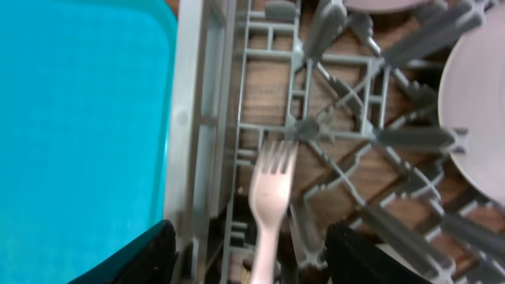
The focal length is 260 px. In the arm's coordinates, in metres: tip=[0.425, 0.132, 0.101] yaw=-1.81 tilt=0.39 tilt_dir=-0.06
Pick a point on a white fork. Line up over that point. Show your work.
White fork: at (268, 196)
Spot straight below the gripper: (256, 201)
Error right in the picture ≈ 0.007 m
Error up in the picture ≈ 0.003 m
Picture right, in the arm's axes = (cos(yaw), sin(yaw)) = (cos(-1.81), sin(-1.81)) = (-0.237, -0.972)
Picture up, in the arm's axes = (-sin(yaw), cos(yaw)) = (0.972, -0.237)
Move = error right × picture right + error up × picture up = 0.007 × (-0.237, -0.972) + 0.003 × (0.972, -0.237) = (0.001, -0.008) m
New position = tip + move = (0.425, 0.132) + (0.001, -0.008) = (0.426, 0.124) m
Distance to move = √(0.001² + (-0.008)²) = 0.008 m
Lined up before moving (within 0.02 m)? 0.008 < 0.02, so yes
